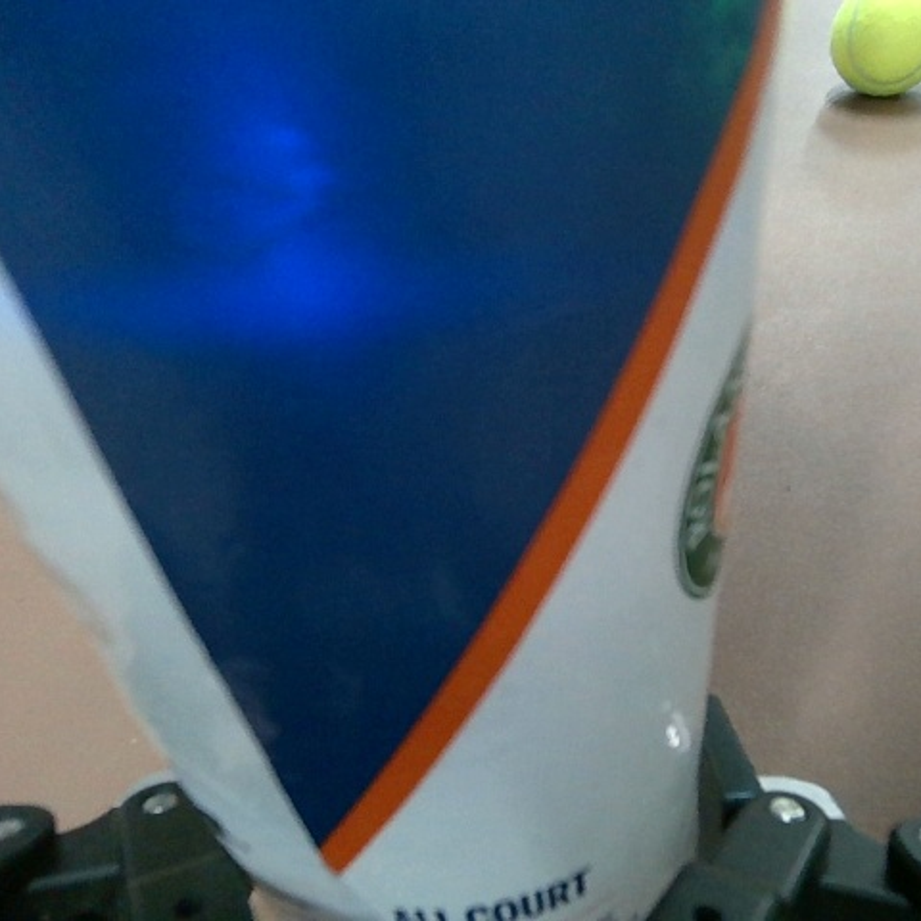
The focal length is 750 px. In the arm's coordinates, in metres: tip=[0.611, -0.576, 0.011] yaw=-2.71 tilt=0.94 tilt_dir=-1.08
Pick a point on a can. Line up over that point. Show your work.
Can: at (338, 317)
Spot straight below the gripper: (503, 774)
Error right in the picture ≈ 0.007 m (as if seen from straight overhead; perspective puts the point's pixel left of the landing spot)
Error up in the picture ≈ -0.032 m (as if seen from straight overhead; perspective puts the point's pixel above the landing spot)
Picture right, in the arm's axes = (cos(yaw), sin(yaw)) = (cos(-2.71), sin(-2.71)) = (-0.908, -0.418)
Picture up, in the arm's axes = (-sin(yaw), cos(yaw)) = (0.418, -0.908)
Move = error right × picture right + error up × picture up = 0.007 × (-0.908, -0.418) + (-0.032) × (0.418, -0.908) = (-0.020, 0.026) m
Goal = tip + move = (0.611, -0.576) + (-0.020, 0.026) = (0.591, -0.550) m
Distance to move = √((-0.020)² + 0.026²) = 0.033 m
Lined up before the move (within 0.02 m)? 0.033 ≥ 0.02, so no
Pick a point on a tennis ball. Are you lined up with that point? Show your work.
Tennis ball: at (889, 43)
Spot straight below the gripper: (503, 774)
Error right in the picture ≈ 0.215 m
Error up in the picture ≈ 0.390 m
Picture right, in the arm's axes = (cos(yaw), sin(yaw)) = (cos(-2.71), sin(-2.71)) = (-0.908, -0.418)
Picture up, in the arm's axes = (-sin(yaw), cos(yaw)) = (0.418, -0.908)
Move = error right × picture right + error up × picture up = 0.215 × (-0.908, -0.418) + 0.390 × (0.418, -0.908) = (-0.032, -0.444) m
Goal = tip + move = (0.611, -0.576) + (-0.032, -0.444) = (0.579, -1.020) m
Distance to move = √((-0.032)² + (-0.444)²) = 0.445 m
Lined up (within 0.02 m)? 0.445 ≥ 0.02, so no
